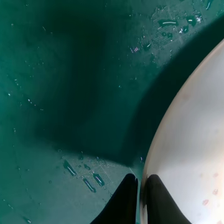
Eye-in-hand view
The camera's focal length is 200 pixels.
Depth to the green tray at pixel <23, 93>, please.
Answer:
About 8.8 cm.
In the camera on the hand, the green tray at pixel <23, 93> is how much up or down from the gripper center line?
Answer:
4.1 cm up.
For alignment with the green tray at pixel <23, 93>, what lateral step should the arm take?
Answer:
5.2 cm to the left.
